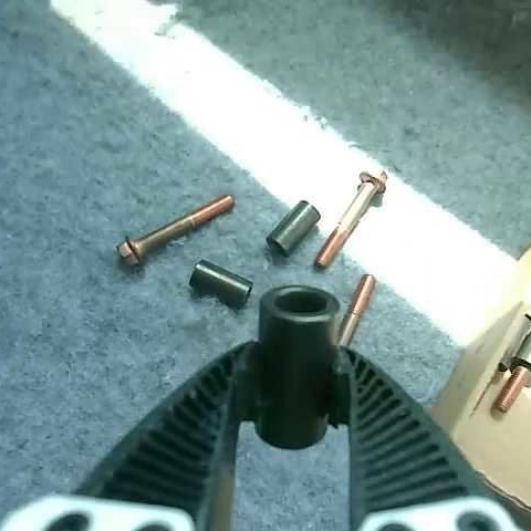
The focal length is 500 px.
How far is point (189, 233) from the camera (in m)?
0.306
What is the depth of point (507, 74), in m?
0.373
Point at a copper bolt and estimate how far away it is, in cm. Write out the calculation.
Pixel: (132, 249)
Endpoints: (121, 257), (225, 194)
Span in the image = sqrt((225 - 121)^2 + (257 - 194)^2) = 122 px
True span: about 7.2 cm
Depth = focal length * true span / span in the image = 500 * 7.2 / 122 = 29.5 cm
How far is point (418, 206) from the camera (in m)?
0.332
